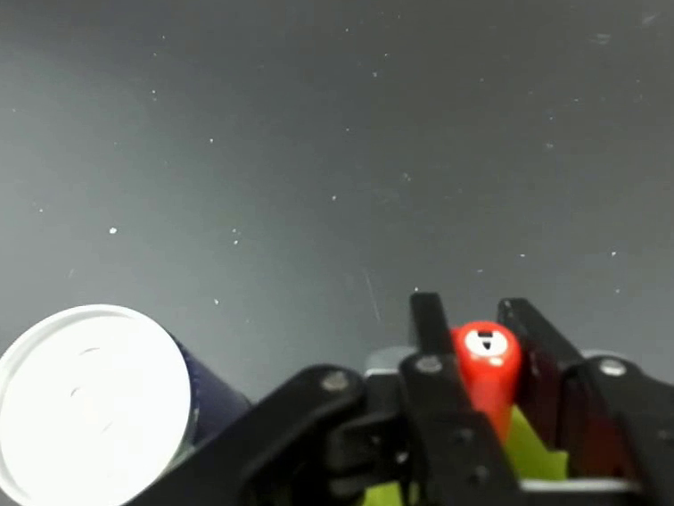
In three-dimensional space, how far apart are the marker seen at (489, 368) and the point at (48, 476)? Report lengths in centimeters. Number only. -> 10.8
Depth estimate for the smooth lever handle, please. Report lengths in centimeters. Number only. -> no smooth lever handle in view
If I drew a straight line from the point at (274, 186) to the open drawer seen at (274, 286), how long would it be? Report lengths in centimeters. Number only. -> open drawer not visible
